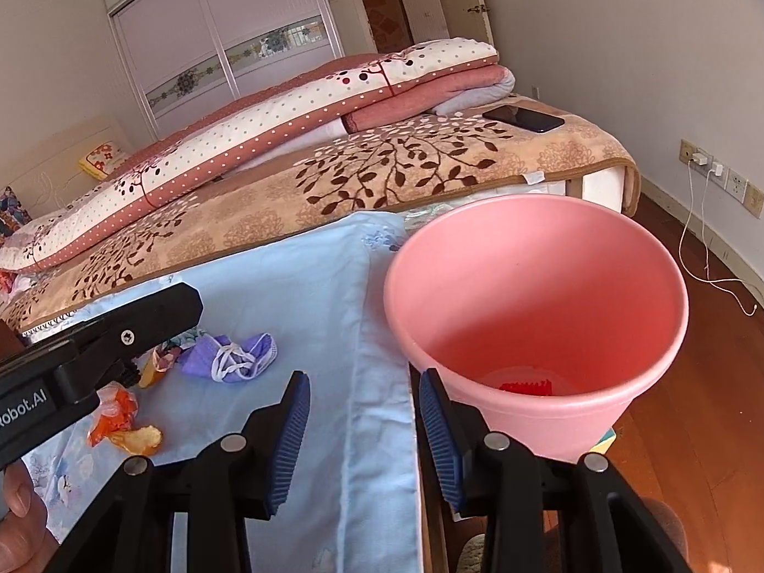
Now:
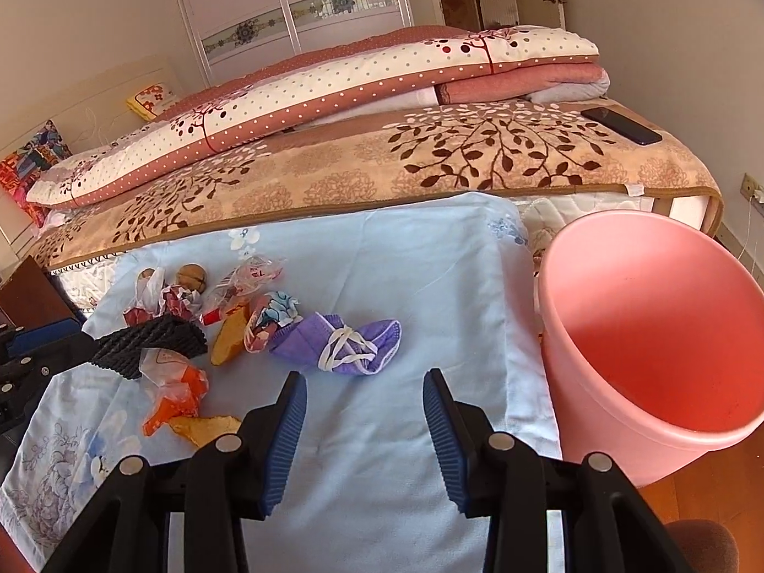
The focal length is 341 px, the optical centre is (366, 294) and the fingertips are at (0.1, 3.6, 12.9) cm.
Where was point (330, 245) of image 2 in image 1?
[235, 279]
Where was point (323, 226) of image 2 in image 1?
[230, 263]
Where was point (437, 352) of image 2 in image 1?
[306, 357]
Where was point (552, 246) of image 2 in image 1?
[411, 246]
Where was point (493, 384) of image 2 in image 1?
[342, 376]
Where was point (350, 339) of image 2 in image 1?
[232, 352]
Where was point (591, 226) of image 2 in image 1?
[461, 220]
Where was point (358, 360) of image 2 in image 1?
[238, 368]
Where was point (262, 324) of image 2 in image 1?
[167, 348]
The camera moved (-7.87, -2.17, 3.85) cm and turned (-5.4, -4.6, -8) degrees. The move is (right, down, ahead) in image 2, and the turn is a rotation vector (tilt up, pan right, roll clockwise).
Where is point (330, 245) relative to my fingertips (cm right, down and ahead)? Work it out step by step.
Same point in image 1: (235, 279)
Lens distortion: too large to triangulate
Estimated depth: about 34.1 cm
Right of the camera = (x - centre x) * depth / focal length = (330 - 366) * 34.1 / 341 = -3.6 cm
Down from the camera = (y - centre y) * depth / focal length = (245 - 294) * 34.1 / 341 = -4.9 cm
Offset = (right, down, depth) - fingertips = (-3.6, -4.9, 34.1) - (0.1, 3.6, 12.9) = (-3.7, -8.5, 21.2) cm
Would the fingertips close on that exact spot? no
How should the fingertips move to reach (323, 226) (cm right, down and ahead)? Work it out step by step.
Same point in image 1: (230, 263)
Lens distortion: too large to triangulate
Estimated depth: about 35.5 cm
Right of the camera: about -4.6 cm
Down from the camera: about -7.3 cm
Offset = (right, down, depth) - fingertips = (-4.6, -7.3, 35.5) - (0.1, 3.6, 12.9) = (-4.7, -10.9, 22.6) cm
Would the fingertips close on that exact spot? no
